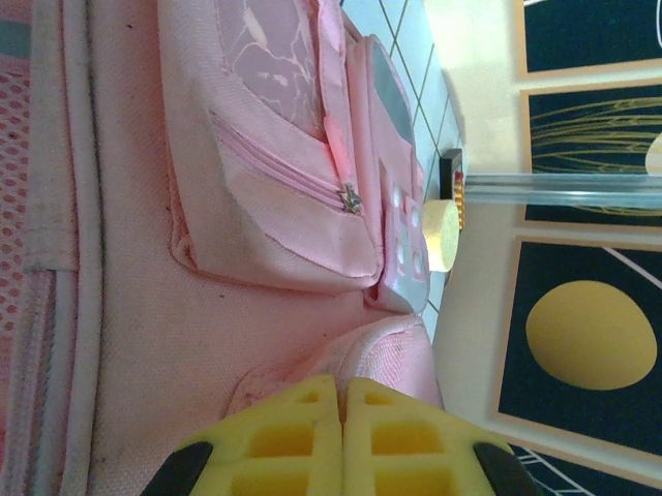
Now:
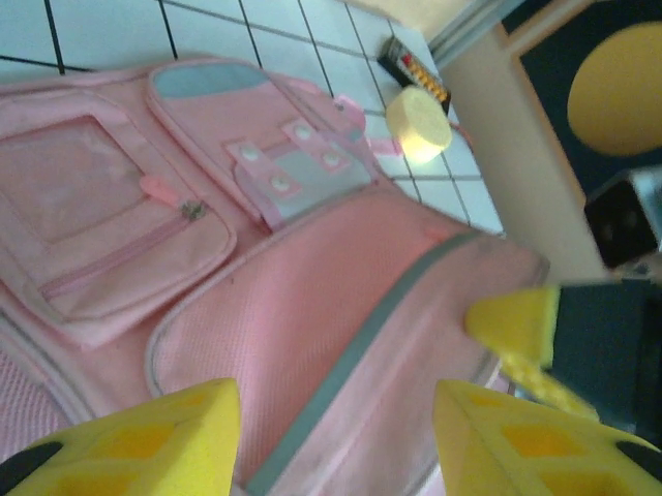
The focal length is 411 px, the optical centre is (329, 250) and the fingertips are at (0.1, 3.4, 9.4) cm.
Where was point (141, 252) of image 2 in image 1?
[300, 191]
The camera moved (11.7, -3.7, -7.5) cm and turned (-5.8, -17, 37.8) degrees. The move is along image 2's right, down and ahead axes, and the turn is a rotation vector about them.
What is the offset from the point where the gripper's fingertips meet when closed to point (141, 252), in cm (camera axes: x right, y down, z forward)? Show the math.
Same point in image 1: (300, 191)
Lens distortion: small
Without the rotation = (300, 191) rotated by (5.8, 17, -37.8) degrees = (370, 141)
Disparity in x = 370 − 141 = 229 px
Pixels from centre = 370 − 329 = 41 px
Depth = (focal length × move right − pixels from centre × move ahead) / disparity = (411 × 11.7 − 41 × (-7.5)) / 229 = (4808.7 − (-307.5)) / 229 = 5116.2 / 229 = 22.3 cm
Right of the camera = (x − centre x) × depth / focal length = (141 − 329) × 22.3 / 411 = -10.2 cm
Down from the camera = (y − centre y) × depth / focal length = (252 − 250) × 22.3 / 411 = 0.1 cm
Offset = (right, down, depth) − fingertips = (-10.2, 0.1, 22.3) − (0.1, 3.4, 9.4) = (-10.3, -3.3, 12.9) cm
Is that point where the fingertips would close? no
